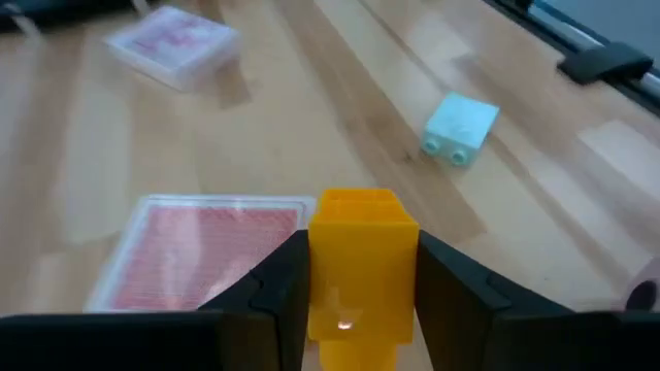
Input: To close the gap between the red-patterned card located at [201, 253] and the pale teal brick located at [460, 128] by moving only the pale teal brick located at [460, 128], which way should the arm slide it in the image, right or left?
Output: left
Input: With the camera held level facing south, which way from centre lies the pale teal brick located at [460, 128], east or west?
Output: west
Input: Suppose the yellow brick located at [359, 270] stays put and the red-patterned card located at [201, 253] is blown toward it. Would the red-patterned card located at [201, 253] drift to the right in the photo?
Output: yes
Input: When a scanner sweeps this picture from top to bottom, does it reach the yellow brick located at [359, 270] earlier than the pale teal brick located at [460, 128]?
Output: no
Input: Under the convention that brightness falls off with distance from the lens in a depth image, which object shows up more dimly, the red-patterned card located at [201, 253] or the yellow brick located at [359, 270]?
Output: the red-patterned card
